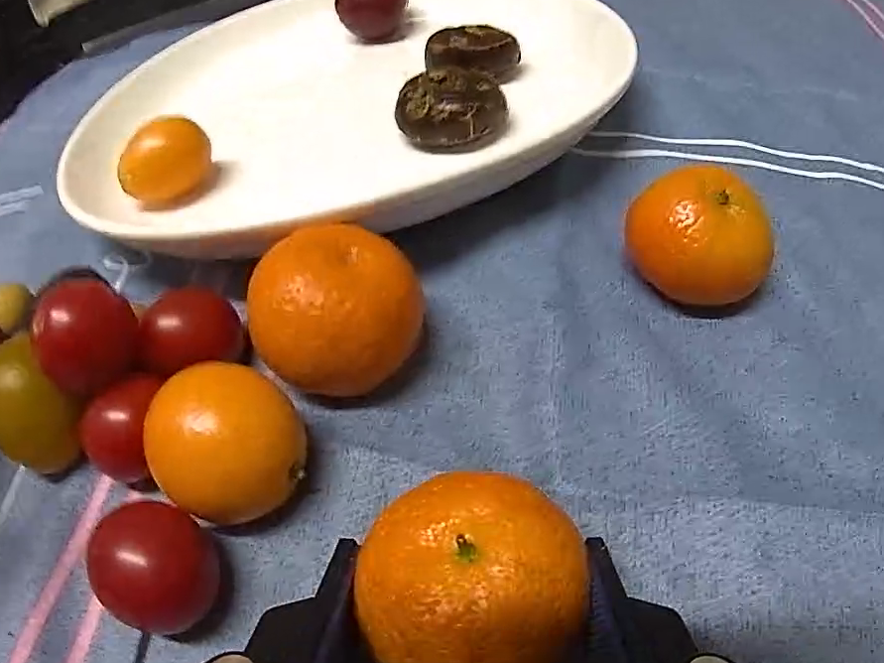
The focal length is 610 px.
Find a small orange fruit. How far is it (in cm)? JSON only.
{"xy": [471, 578], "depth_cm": 9.5}
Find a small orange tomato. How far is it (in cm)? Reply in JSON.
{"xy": [163, 166], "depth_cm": 19.6}
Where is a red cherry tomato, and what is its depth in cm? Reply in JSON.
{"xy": [152, 560], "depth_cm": 11.0}
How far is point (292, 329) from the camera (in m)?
0.137
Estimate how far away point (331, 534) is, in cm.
13.6
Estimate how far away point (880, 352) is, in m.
0.149
